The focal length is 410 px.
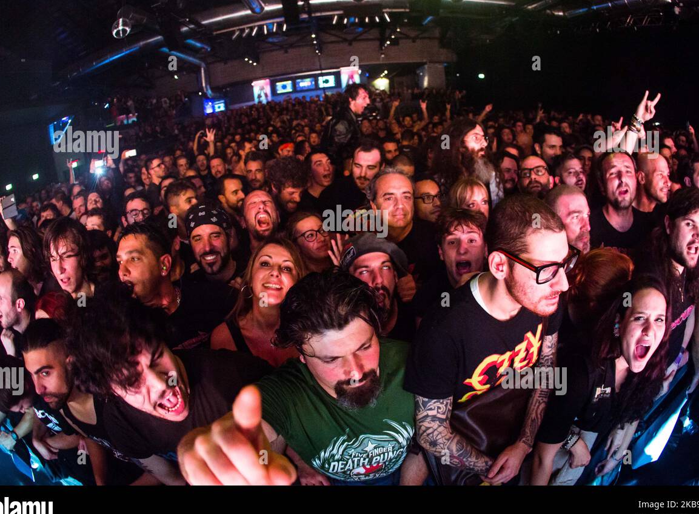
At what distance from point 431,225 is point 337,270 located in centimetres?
94

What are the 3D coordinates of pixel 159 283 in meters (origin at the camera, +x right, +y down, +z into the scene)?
(-1.03, 0.15, 2.26)

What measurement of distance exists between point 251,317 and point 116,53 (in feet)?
5.32

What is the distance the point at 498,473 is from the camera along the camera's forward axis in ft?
7.17

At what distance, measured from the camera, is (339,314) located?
1705 mm

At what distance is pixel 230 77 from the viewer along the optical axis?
7.68 ft

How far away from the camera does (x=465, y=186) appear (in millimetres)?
2483

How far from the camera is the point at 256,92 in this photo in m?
2.41

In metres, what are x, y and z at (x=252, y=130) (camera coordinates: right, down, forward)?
(-0.63, -0.82, 2.68)

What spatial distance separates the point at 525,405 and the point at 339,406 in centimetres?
106

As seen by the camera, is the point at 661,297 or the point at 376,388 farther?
the point at 661,297

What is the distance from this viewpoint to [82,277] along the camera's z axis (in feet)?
7.44

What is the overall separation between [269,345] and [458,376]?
96 centimetres

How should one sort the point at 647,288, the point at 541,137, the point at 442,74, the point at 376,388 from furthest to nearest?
the point at 541,137, the point at 442,74, the point at 647,288, the point at 376,388

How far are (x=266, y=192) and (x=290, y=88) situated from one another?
654 mm

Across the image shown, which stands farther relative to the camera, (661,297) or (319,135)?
(319,135)

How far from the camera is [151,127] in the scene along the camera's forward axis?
8.11 ft

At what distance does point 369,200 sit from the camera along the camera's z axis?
2.55 meters

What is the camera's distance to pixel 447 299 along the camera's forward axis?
1.96 m

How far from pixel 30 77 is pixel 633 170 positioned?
3546 mm

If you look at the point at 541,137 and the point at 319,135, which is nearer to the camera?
the point at 319,135

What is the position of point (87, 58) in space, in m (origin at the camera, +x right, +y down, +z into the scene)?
(-1.45, -1.10, 2.29)

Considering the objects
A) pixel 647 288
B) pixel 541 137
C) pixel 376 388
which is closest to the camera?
pixel 376 388
